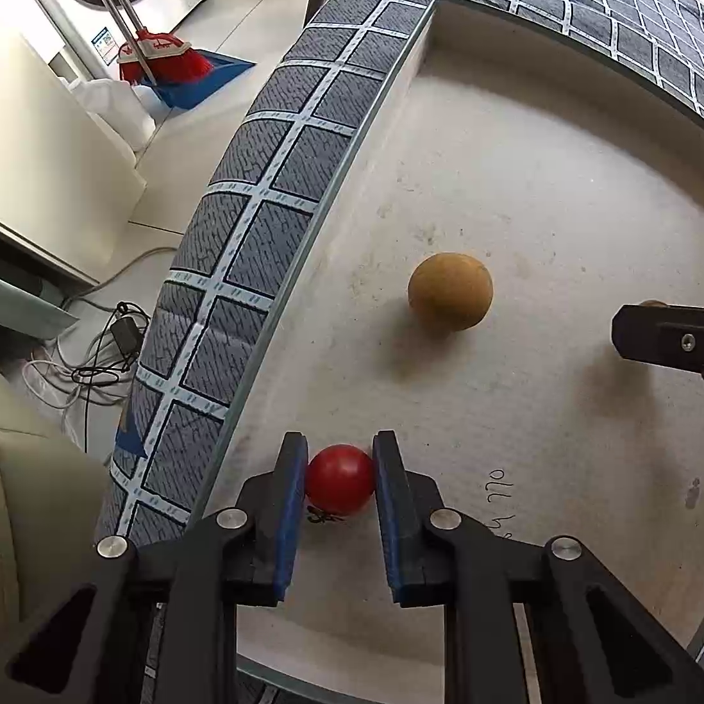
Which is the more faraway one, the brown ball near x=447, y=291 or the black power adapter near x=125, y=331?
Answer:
The black power adapter is deeper.
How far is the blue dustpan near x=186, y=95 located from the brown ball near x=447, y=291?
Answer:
About 101.5cm, straight-line.
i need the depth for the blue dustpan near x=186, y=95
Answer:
It's about 81.0cm away.
